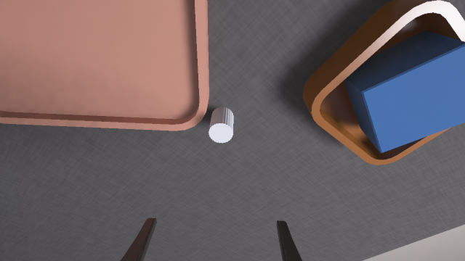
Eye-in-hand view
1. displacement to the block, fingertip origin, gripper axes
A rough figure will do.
right 12 centimeters, up 6 centimeters, forward 5 centimeters
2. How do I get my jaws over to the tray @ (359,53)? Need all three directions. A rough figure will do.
right 9 centimeters, up 8 centimeters, forward 7 centimeters
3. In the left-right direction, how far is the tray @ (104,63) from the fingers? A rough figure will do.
left 9 centimeters
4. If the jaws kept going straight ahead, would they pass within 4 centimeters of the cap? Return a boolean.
true
